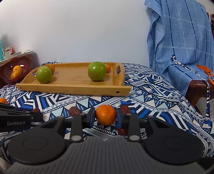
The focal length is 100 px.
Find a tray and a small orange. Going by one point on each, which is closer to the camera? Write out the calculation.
Tray: pixel (75, 90), depth: about 23.8 cm
Small orange: pixel (105, 114), depth: about 12.7 cm
Comparison: 12.7 < 23.8
Closer to the camera: small orange
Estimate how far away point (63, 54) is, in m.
0.701
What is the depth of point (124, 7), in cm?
53.9
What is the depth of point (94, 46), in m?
0.675
